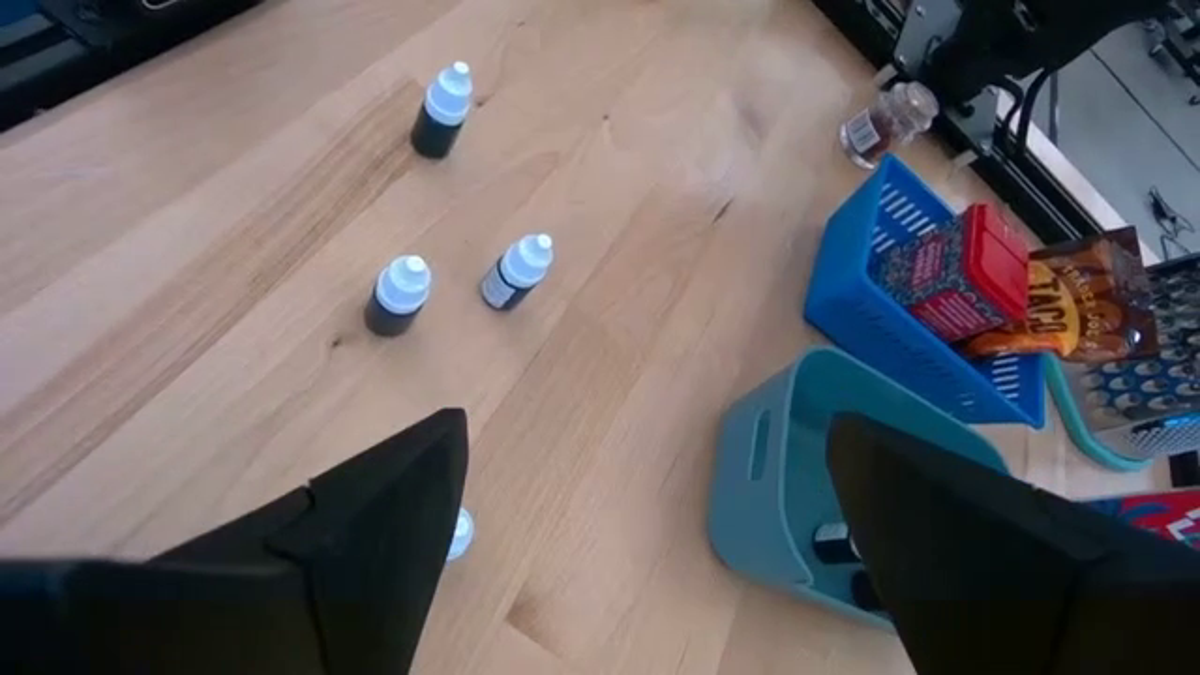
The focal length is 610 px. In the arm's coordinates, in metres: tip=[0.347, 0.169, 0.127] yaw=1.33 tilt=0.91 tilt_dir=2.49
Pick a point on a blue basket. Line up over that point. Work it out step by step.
Blue basket: at (989, 390)
Going straight down, the gripper lands at: (445, 532)
Offset right in the picture ≈ 0.276 m
Offset up in the picture ≈ 0.086 m
Picture right, in the arm's axes = (cos(yaw), sin(yaw)) = (cos(1.33), sin(1.33)) = (0.238, 0.971)
Picture up, in the arm's axes = (-sin(yaw), cos(yaw)) = (-0.971, 0.238)
Move = offset right × picture right + offset up × picture up = 0.276 × (0.238, 0.971) + 0.086 × (-0.971, 0.238) = (-0.018, 0.288) m
Target = tip + move = (0.347, 0.169) + (-0.018, 0.288) = (0.329, 0.457) m
Distance to move = √((-0.018)² + 0.288²) = 0.289 m
Lined up before moving (within 0.02 m)? 0.289 ≥ 0.02, so no
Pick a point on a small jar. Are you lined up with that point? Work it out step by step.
Small jar: at (902, 113)
Going straight down, the gripper lands at: (445, 532)
Offset right in the picture ≈ 0.277 m
Offset up in the picture ≈ 0.294 m
Picture right, in the arm's axes = (cos(yaw), sin(yaw)) = (cos(1.33), sin(1.33)) = (0.238, 0.971)
Picture up, in the arm's axes = (-sin(yaw), cos(yaw)) = (-0.971, 0.238)
Move = offset right × picture right + offset up × picture up = 0.277 × (0.238, 0.971) + 0.294 × (-0.971, 0.238) = (-0.220, 0.339) m
Target = tip + move = (0.347, 0.169) + (-0.220, 0.339) = (0.127, 0.508) m
Distance to move = √((-0.220)² + 0.339²) = 0.404 m
Lined up (within 0.02 m)? 0.404 ≥ 0.02, so no
